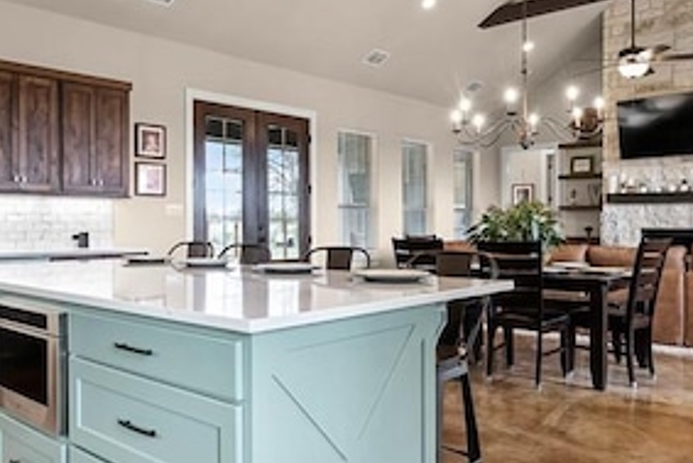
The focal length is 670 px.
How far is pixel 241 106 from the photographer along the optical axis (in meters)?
7.50

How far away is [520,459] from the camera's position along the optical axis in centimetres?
334

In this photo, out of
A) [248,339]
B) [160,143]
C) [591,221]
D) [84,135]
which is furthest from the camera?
[591,221]

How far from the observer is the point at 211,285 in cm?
243

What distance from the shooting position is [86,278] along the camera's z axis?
2713 mm

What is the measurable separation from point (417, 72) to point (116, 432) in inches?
318

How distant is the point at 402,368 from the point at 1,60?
465 centimetres

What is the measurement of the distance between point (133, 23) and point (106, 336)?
5.06m

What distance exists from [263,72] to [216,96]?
0.84 metres

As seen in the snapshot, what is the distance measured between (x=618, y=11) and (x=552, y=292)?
19.3 feet

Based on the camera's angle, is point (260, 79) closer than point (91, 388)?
No

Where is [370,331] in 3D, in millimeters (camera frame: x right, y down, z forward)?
(62, 295, 1989)

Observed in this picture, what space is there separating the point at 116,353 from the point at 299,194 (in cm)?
639

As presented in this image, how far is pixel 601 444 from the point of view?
11.7 ft

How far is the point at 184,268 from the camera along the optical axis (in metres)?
3.32

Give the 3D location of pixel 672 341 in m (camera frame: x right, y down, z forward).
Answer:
(2.76, 0.94, 6.02)

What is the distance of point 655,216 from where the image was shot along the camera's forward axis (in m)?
9.31

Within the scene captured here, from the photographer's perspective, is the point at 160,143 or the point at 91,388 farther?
the point at 160,143

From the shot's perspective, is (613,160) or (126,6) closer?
(126,6)

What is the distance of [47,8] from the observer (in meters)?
5.68

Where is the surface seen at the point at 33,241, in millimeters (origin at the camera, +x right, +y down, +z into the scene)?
(-2725, 82, 5547)

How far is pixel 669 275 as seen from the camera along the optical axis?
586 cm

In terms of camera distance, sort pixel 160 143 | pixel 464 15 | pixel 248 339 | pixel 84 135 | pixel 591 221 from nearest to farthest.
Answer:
1. pixel 248 339
2. pixel 84 135
3. pixel 160 143
4. pixel 464 15
5. pixel 591 221
